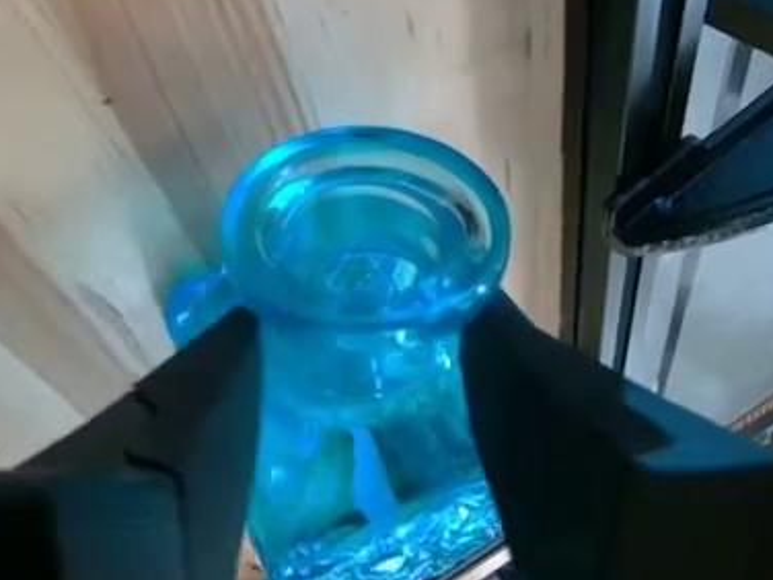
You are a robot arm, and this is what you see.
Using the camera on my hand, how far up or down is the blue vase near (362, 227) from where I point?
1.8 centimetres up relative to the gripper axis.
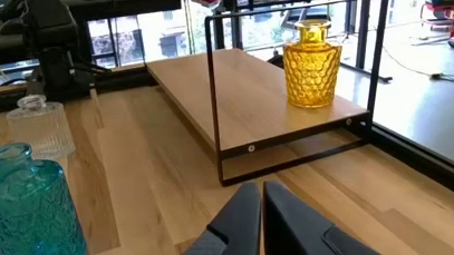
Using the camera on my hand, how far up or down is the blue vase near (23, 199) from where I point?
8.1 centimetres down relative to the gripper axis.
